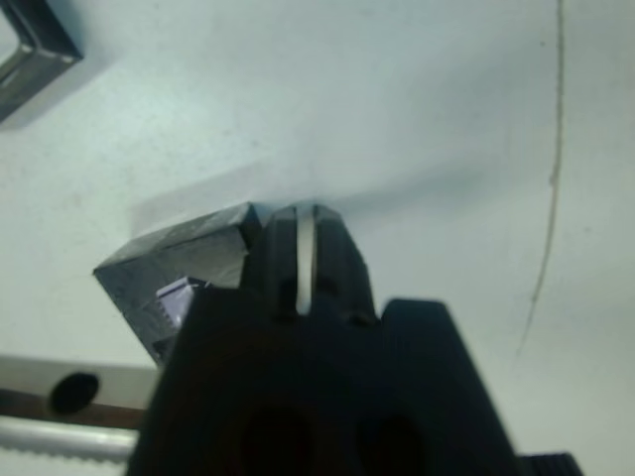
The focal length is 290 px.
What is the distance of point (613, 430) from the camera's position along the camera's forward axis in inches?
7.31

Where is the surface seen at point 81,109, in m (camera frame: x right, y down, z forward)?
(-0.079, -0.046, 0.103)

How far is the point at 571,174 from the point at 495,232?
3.6cm

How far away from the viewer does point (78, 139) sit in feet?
0.35

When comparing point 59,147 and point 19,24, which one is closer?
point 19,24

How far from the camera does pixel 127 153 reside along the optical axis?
109mm

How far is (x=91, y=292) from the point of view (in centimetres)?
13.3

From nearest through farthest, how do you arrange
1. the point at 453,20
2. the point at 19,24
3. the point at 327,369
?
the point at 327,369, the point at 19,24, the point at 453,20

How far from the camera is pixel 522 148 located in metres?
0.11

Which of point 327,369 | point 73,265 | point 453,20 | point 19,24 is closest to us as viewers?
point 327,369

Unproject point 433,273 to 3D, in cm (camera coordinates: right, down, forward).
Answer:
(5.9, 1.5, 13.2)

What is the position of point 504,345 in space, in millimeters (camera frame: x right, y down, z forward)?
(104, 55, 150)

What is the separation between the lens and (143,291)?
103 millimetres

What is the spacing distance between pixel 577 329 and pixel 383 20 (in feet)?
0.57

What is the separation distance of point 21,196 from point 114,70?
0.07 metres

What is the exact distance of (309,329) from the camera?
0.167 feet

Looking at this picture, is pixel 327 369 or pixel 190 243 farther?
pixel 190 243

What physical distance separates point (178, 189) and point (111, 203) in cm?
2.8

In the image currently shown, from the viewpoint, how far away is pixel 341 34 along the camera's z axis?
0.313ft

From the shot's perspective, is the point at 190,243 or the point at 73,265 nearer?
the point at 190,243

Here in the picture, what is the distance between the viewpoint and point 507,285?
13.6cm

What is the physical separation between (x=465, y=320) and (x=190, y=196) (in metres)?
0.14

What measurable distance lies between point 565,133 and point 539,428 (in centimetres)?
18.2
